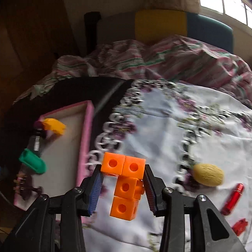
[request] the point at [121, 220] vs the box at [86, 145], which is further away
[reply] The box at [86, 145] is further.
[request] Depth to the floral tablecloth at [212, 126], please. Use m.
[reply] 0.253 meters from the camera.
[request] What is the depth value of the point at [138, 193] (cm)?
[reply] The point at [138, 193] sits about 9.5 centimeters away.
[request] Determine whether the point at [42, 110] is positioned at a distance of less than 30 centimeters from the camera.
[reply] No
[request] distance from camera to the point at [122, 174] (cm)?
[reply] Maybe 10.0 centimeters.
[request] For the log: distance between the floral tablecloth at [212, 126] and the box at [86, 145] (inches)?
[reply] Straight line: 12.4 inches.
